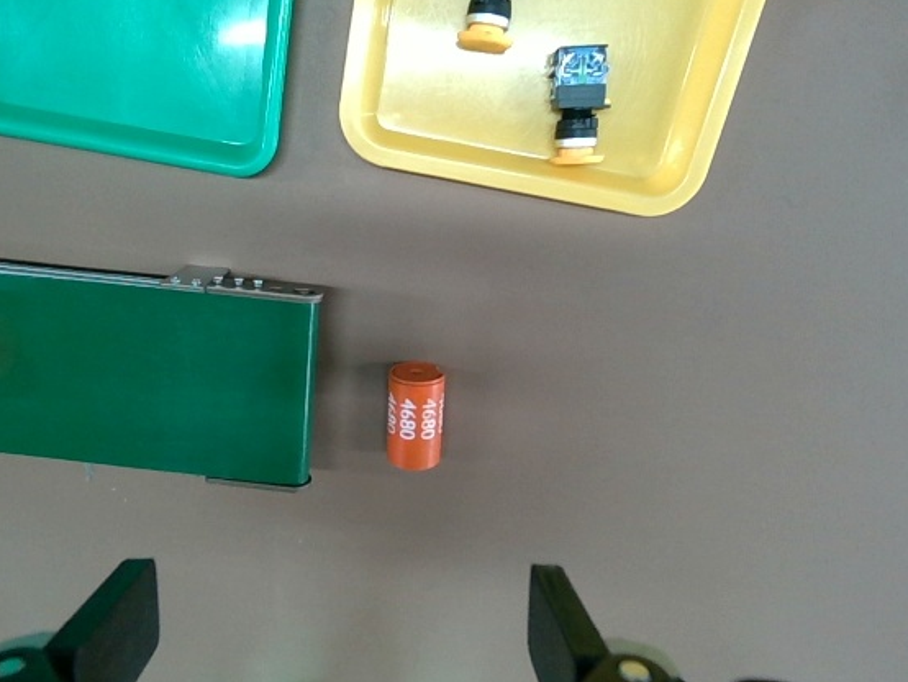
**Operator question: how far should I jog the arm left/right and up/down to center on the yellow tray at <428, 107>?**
Right: 4.2 cm, then up: 20.1 cm.

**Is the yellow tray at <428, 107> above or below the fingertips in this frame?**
Above.

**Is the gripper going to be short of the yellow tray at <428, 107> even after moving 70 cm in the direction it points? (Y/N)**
N.

